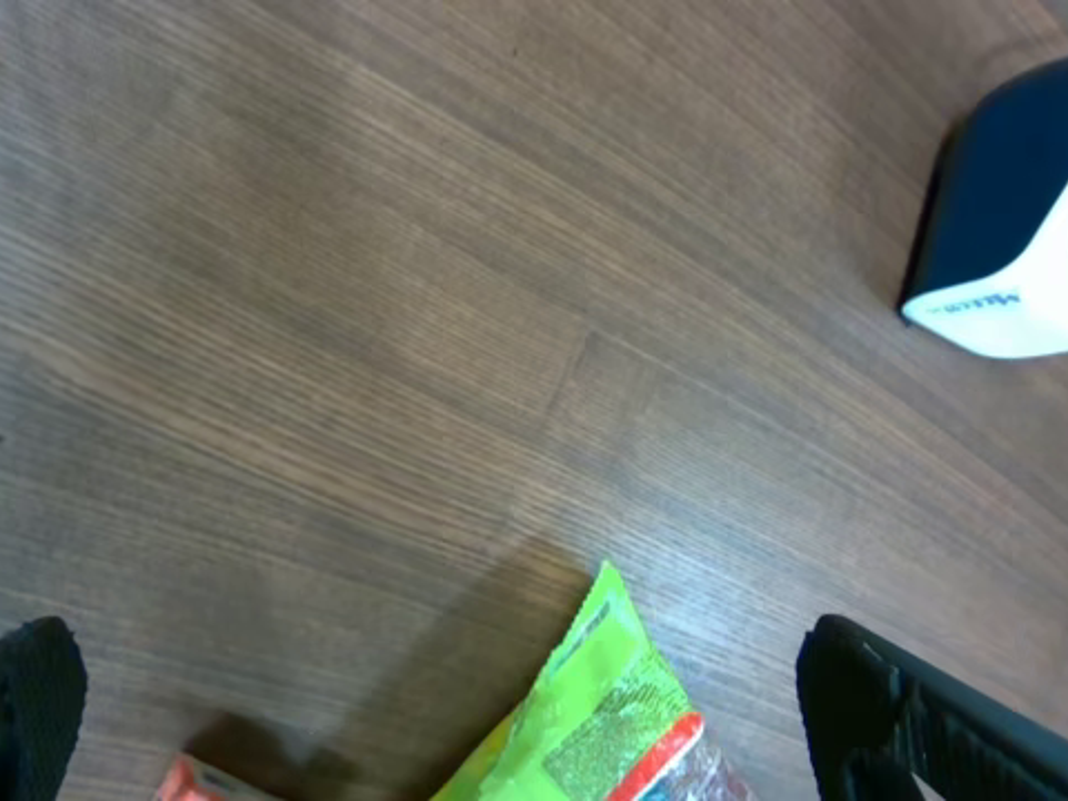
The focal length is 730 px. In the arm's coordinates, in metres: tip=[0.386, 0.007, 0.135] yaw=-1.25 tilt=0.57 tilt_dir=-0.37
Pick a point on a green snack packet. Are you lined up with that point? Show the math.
Green snack packet: at (621, 713)
Going straight down, the gripper lands at: (264, 495)
Error right in the picture: about 0.126 m
Error up in the picture: about -0.083 m
Picture right, in the arm's axes = (cos(yaw), sin(yaw)) = (cos(-1.25), sin(-1.25)) = (0.315, -0.949)
Picture up, in the arm's axes = (-sin(yaw), cos(yaw)) = (0.949, 0.315)
Move = error right * picture right + error up * picture up = 0.126 * (0.315, -0.949) + (-0.083) * (0.949, 0.315) = (-0.039, -0.146) m
Target = tip + move = (0.386, 0.007) + (-0.039, -0.146) = (0.347, -0.139) m
Length of the move = sqrt((-0.039)^2 + (-0.146)^2) = 0.151 m
Lined up (within 0.02 m)? 0.151 >= 0.02, so no
